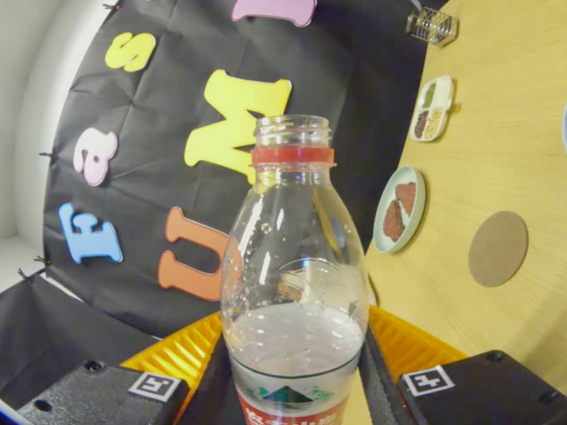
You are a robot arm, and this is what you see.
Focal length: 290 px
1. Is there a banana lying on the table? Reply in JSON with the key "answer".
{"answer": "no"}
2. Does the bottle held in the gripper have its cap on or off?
The bottle's cap is off, leaving its mouth open.
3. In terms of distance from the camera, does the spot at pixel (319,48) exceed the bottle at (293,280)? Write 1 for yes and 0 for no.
1
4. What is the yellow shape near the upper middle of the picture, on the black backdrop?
It is a big yellow letter M.
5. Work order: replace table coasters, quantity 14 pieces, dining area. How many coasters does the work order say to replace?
The work order says to replace 14 pieces.
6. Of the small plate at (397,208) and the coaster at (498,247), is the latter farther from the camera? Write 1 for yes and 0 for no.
0
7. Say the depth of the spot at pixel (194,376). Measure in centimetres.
8.3 cm, roughly.
